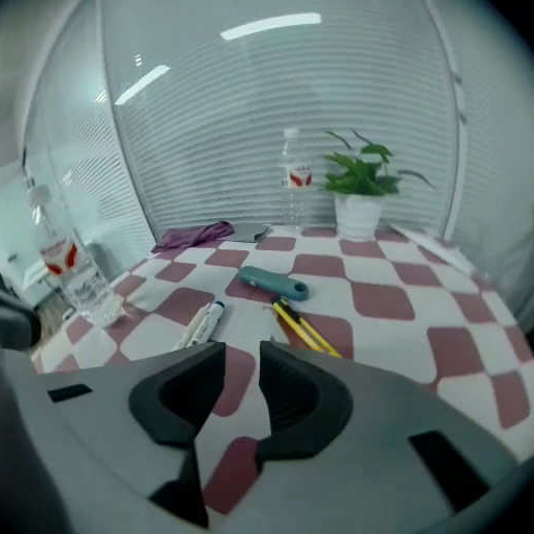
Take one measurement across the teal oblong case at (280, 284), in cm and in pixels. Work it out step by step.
Real span ≈ 10.4 cm
Edge pixels: (240, 270), (308, 294)
Span in pixels = √((308 − 240)² + (294 − 270)²) = 72 px
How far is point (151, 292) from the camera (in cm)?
26.0
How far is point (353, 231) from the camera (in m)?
0.280
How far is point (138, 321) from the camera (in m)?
0.202
